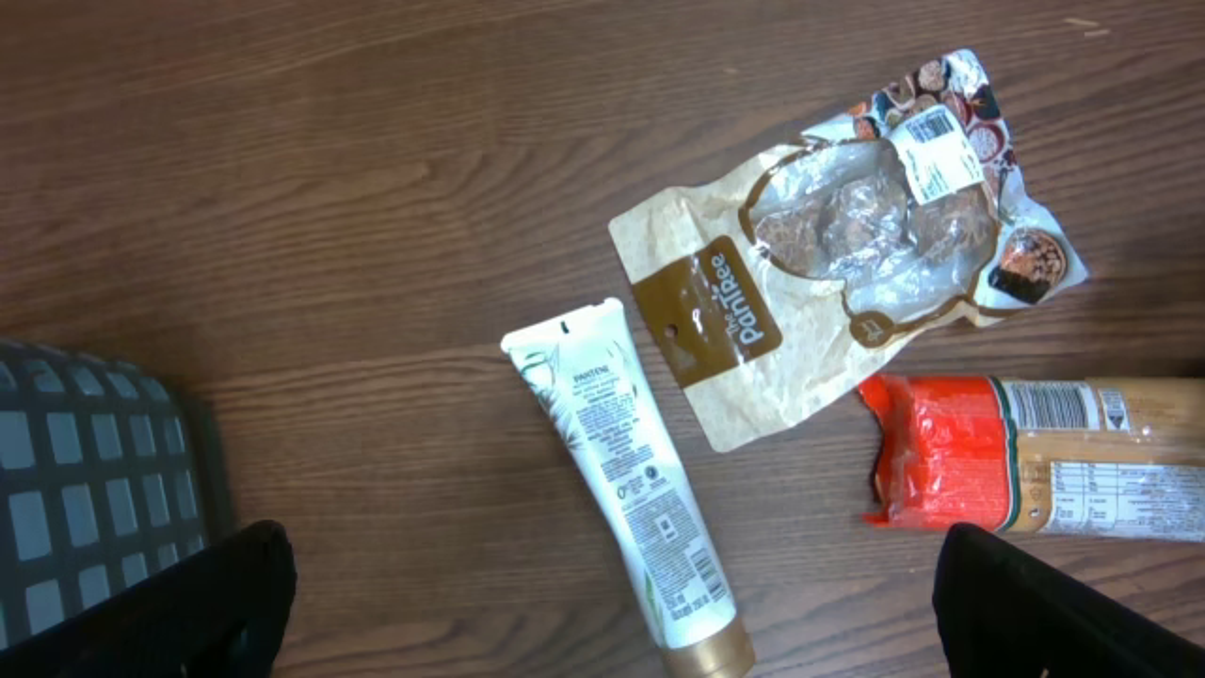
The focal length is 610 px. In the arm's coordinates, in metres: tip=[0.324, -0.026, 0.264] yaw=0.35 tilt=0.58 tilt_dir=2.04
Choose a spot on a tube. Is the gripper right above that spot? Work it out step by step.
Tube: pixel (575, 358)
Spot straight below the gripper: (639, 456)
Offset right in the picture ≈ -0.036 m
Offset up in the picture ≈ 0.053 m
Picture right, in the arm's axes = (cos(yaw), sin(yaw)) = (cos(0.35), sin(0.35)) = (0.939, 0.343)
Picture up, in the arm's axes = (-sin(yaw), cos(yaw)) = (-0.343, 0.939)
Move = offset right × picture right + offset up × picture up = -0.036 × (0.939, 0.343) + 0.053 × (-0.343, 0.939) = (-0.052, 0.037) m
Target = tip + move = (0.324, -0.026) + (-0.052, 0.037) = (0.272, 0.011) m
Length of the move = √((-0.052)² + 0.037²) = 0.064 m
Lined up (within 0.02 m)? 0.064 ≥ 0.02, so no
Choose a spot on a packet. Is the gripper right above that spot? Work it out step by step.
Packet: pixel (872, 236)
Spot straight below the gripper: (639, 456)
Offset right in the picture ≈ 0.131 m
Offset up in the picture ≈ 0.123 m
Picture right, in the arm's axes = (cos(yaw), sin(yaw)) = (cos(0.35), sin(0.35)) = (0.939, 0.343)
Picture up, in the arm's axes = (-sin(yaw), cos(yaw)) = (-0.343, 0.939)
Move = offset right × picture right + offset up × picture up = 0.131 × (0.939, 0.343) + 0.123 × (-0.343, 0.939) = (0.081, 0.160) m
Target = tip + move = (0.324, -0.026) + (0.081, 0.160) = (0.405, 0.134) m
Length of the move = √(0.081² + 0.160²) = 0.179 m
Lined up (within 0.02 m)? 0.179 ≥ 0.02, so no
